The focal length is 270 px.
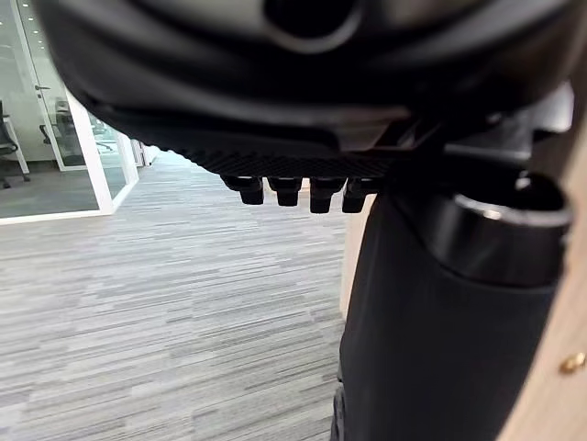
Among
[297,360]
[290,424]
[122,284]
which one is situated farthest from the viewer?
[122,284]

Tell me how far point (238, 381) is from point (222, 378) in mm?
57

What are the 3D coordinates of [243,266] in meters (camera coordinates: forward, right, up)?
(1.531, -0.344, -0.178)

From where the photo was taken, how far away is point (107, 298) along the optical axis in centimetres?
123.2

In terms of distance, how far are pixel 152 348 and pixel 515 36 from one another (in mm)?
1204

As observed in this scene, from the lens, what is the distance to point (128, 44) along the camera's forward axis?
0.039m

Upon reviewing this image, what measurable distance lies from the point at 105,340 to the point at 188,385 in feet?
1.350

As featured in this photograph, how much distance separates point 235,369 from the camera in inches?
36.47

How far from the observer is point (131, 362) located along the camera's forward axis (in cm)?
94.0

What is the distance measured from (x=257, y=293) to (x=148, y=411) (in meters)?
0.612

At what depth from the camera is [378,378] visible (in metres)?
0.051

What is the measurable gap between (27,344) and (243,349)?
778 millimetres

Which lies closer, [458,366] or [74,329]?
[458,366]

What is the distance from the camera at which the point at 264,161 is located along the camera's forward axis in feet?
0.222

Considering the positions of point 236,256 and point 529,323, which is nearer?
point 529,323

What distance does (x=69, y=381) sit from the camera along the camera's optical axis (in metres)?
0.861

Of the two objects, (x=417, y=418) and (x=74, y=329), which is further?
(x=74, y=329)

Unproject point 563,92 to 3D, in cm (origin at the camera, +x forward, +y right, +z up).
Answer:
(4.5, 4.4, 2.4)

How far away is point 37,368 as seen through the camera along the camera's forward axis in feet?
2.915

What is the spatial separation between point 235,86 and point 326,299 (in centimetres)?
129.0

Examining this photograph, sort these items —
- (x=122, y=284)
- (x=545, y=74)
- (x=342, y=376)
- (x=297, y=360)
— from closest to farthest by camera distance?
(x=545, y=74) → (x=342, y=376) → (x=297, y=360) → (x=122, y=284)

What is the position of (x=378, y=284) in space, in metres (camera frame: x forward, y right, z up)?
(0.052, 0.014, -0.009)

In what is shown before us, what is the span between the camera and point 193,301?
1.242 meters
